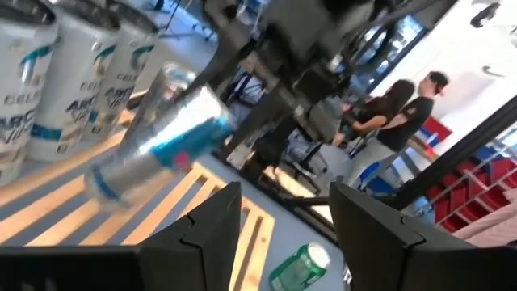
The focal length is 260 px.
With a left-right mirroring error, which side of the gripper would the silver can at x=139, y=29 show up on in the camera image, left or right?
right
If a line-scan sensor read this frame column by column starting from the right edge, which would it capture first, the green can at x=302, y=269 or the silver can at x=139, y=29?
the green can
Which side of the green can at x=302, y=269 is the inner side, facing the canned beverage at x=27, y=17, in the image, left or right?
left
Zoomed in at the bottom of this image and scrolling up, which of the silver can at x=139, y=29 or the green can at x=302, y=269 comes into view first?
the green can
With image rows numbered from the top starting at zero, is the row number of the canned beverage at x=27, y=17 smaller than that of the green can at x=302, y=269?
yes
